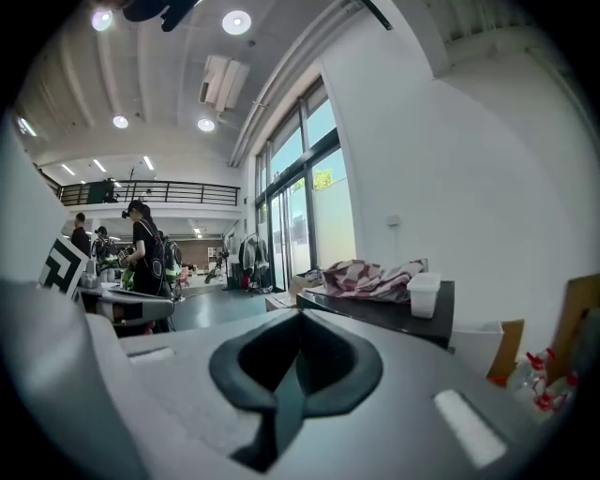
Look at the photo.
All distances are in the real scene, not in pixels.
A straight line from the spot at pixel (228, 254) to the spot at pixel (421, 183) would be 4.78 m long.
Between the spot at pixel (421, 183) and the spot at pixel (335, 126), the greater distance from the camera belongs to the spot at pixel (335, 126).
Of the spot at pixel (267, 273) and the spot at pixel (228, 254), the lower depth value goes to the spot at pixel (267, 273).
Between the spot at pixel (267, 277) and the spot at pixel (419, 290), the object deeper in the scene is the spot at pixel (267, 277).
From the viewpoint of this photo, the spot at pixel (255, 136) is 3.57 m away.
